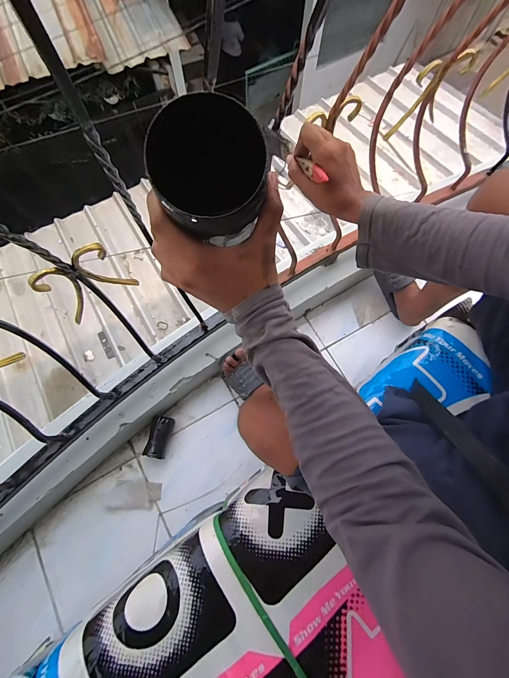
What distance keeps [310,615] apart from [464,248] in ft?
1.74

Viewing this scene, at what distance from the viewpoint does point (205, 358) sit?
2.498ft

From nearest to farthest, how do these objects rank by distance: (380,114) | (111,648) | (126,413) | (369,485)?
(369,485)
(111,648)
(380,114)
(126,413)

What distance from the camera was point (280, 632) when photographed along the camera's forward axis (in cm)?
41.2

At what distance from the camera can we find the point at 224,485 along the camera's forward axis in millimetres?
785

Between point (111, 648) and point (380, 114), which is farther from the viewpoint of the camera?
point (380, 114)

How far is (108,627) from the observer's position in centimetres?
42.8

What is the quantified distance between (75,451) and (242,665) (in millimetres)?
543

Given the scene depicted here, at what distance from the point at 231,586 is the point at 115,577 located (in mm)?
492

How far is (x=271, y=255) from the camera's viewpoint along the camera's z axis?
0.898 ft

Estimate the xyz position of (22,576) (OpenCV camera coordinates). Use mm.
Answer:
(-888, 910, 1152)

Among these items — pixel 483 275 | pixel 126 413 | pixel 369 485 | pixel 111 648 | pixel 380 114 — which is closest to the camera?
pixel 369 485

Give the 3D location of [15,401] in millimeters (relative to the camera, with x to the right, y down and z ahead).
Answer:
(-1404, 369, 1770)

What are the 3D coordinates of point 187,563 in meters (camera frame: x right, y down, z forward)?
(-0.102, 0.339, 0.456)

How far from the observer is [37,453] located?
638 mm

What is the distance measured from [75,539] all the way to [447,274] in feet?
3.50

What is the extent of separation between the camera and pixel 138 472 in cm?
79.7

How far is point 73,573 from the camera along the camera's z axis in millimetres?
765

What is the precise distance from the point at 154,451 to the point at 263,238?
673 mm

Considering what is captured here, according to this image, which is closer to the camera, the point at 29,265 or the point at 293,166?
the point at 293,166

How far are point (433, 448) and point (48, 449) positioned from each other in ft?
2.39

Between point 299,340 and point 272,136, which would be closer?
point 299,340

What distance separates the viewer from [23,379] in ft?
6.10
